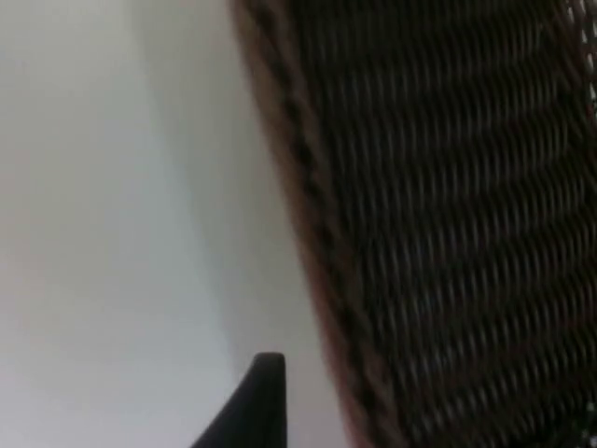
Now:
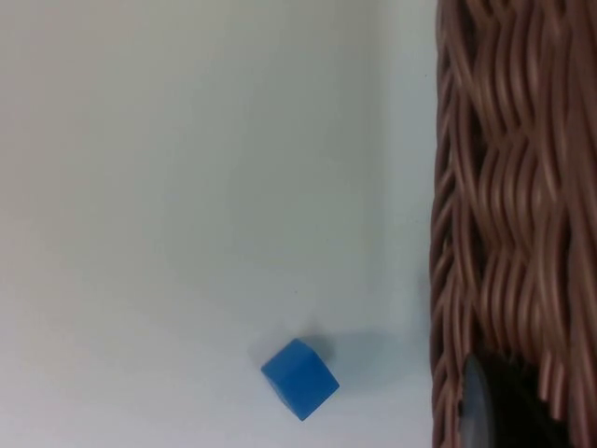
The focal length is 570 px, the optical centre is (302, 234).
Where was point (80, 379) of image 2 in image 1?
out of view
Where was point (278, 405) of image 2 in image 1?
out of view
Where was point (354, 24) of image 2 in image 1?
[300, 313]
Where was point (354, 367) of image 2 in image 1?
out of view
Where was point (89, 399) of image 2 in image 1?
out of view
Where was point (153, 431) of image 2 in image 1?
out of view
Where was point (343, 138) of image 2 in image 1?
out of view
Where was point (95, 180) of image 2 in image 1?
out of view
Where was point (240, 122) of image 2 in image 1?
out of view
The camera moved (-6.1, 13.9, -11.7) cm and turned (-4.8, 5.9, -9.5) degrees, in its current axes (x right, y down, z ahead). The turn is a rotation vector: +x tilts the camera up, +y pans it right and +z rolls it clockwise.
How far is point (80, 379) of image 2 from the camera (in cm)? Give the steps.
In image 1: out of view, so can't triangulate
Depth by eye: about 30.5 cm
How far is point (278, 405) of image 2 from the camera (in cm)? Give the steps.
In image 1: out of view, so can't triangulate
Depth by eye: about 35.0 cm
